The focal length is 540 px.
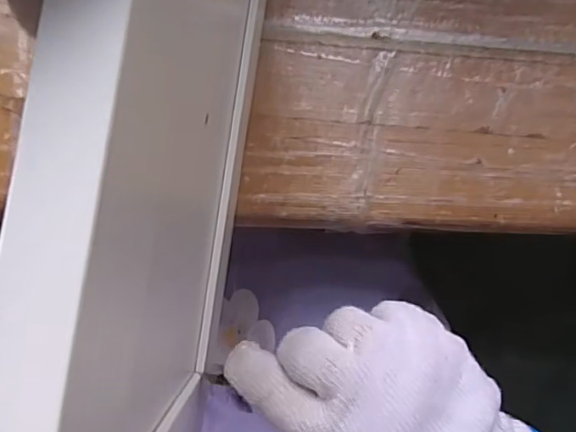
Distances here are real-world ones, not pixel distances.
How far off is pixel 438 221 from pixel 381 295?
0.101 m

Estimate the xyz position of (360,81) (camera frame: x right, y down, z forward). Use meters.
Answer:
(0.043, -0.077, 0.306)

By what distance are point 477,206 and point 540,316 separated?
3.343 ft

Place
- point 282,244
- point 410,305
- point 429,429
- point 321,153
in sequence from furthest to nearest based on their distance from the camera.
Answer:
point 282,244
point 321,153
point 410,305
point 429,429

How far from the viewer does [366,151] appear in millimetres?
305

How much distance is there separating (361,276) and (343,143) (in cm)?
12.3

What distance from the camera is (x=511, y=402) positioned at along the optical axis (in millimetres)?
1202

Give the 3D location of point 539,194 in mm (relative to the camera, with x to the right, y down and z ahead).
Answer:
(150, -13, 300)

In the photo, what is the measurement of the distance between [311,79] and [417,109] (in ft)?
0.208

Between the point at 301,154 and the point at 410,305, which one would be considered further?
the point at 301,154

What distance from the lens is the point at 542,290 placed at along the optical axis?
1.170 meters

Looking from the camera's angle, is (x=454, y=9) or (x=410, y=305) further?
(x=454, y=9)

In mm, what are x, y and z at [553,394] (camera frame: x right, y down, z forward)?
(603, 405, 1140)

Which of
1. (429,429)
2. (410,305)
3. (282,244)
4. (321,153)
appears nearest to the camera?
(429,429)

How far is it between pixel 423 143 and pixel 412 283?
124 millimetres

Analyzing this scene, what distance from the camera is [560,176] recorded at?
0.983 feet

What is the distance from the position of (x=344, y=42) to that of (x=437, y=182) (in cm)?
9.6

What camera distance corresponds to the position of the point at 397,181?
11.94 inches

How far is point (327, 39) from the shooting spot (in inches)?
12.17

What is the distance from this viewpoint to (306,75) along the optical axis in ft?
1.011

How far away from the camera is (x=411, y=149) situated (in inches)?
11.96

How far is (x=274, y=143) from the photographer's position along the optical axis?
1.006 ft
